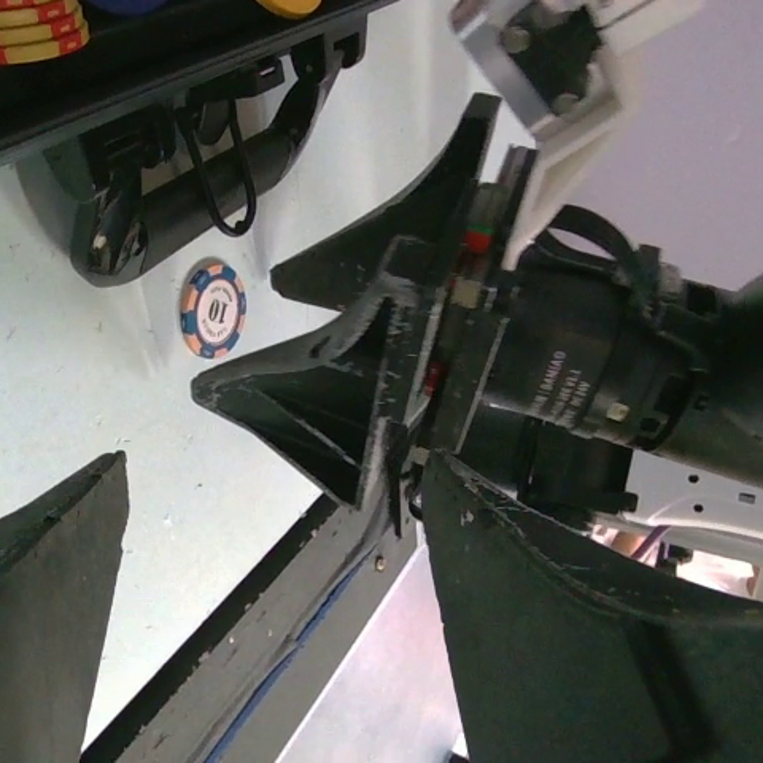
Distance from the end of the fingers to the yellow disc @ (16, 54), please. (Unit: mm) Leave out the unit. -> 106
